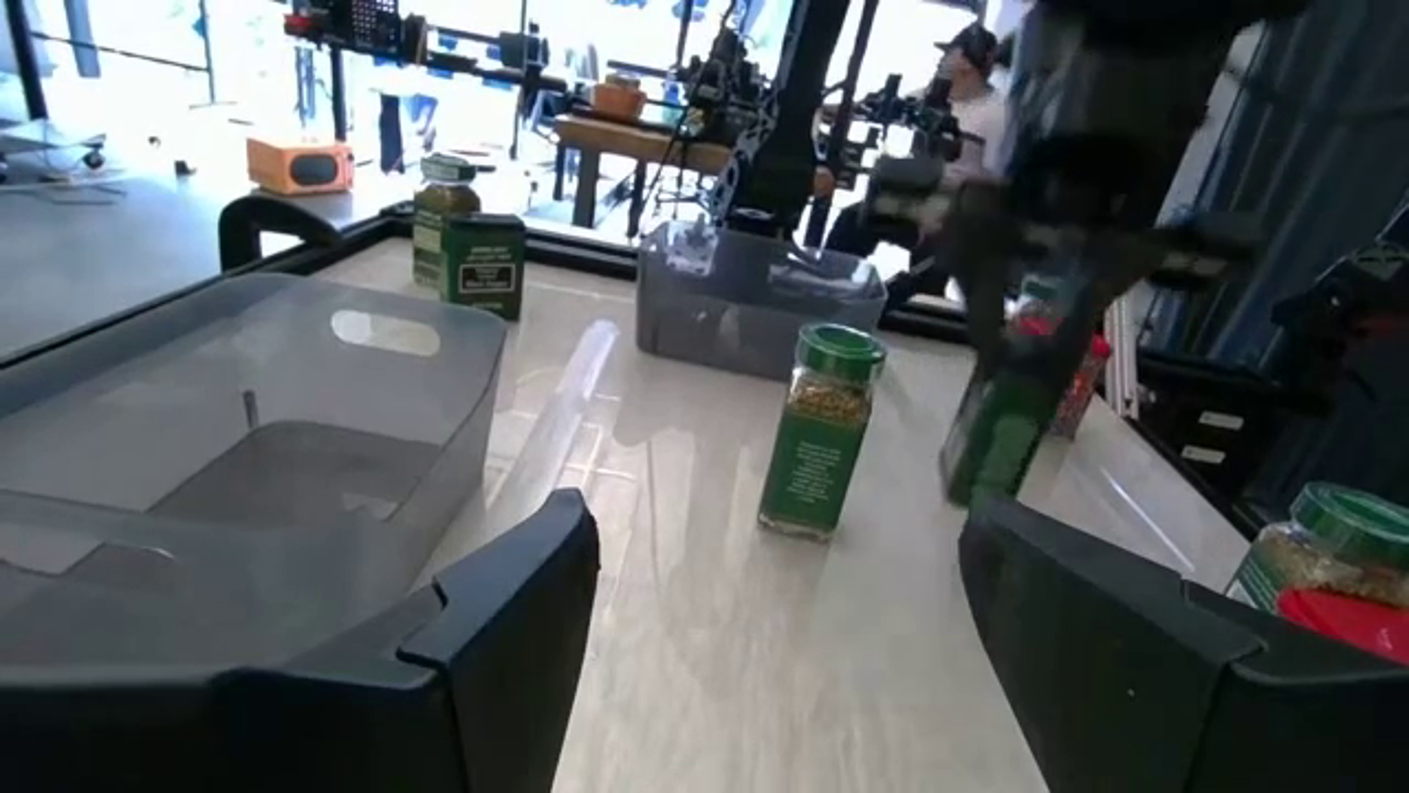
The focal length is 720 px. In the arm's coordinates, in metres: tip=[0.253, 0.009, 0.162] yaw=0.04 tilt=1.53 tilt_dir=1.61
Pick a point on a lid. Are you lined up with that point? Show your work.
Lid: at (839, 351)
Spot straight below the gripper: below the picture
Error right in the picture ≈ 0.065 m
Error up in the picture ≈ 0.266 m
Picture right, in the arm's axes = (cos(yaw), sin(yaw)) = (cos(0.04), sin(0.04)) = (0.999, 0.040)
Picture up, in the arm's axes = (-sin(yaw), cos(yaw)) = (-0.040, 0.999)
Move = error right · picture right + error up · picture up = 0.065 · (0.999, 0.040) + 0.266 · (-0.040, 0.999) = (0.054, 0.268) m
New position = tip + move = (0.253, 0.009) + (0.054, 0.268) = (0.307, 0.277) m
Length of the move = √(0.054² + 0.268²) = 0.273 m
Lined up (within 0.02 m)? 0.273 ≥ 0.02, so no
